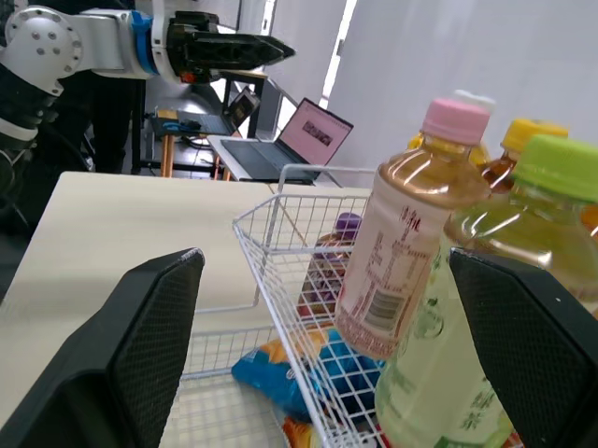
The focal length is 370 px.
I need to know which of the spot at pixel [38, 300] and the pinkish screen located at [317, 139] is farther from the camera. The pinkish screen located at [317, 139]
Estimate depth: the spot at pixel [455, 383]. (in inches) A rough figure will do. 6 in
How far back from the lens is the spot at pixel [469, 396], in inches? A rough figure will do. 6 in
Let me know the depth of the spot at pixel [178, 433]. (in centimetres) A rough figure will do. 33 cm
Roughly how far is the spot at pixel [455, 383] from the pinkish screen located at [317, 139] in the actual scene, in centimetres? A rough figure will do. 119 cm
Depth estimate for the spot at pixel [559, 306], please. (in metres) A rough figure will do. 0.07 m
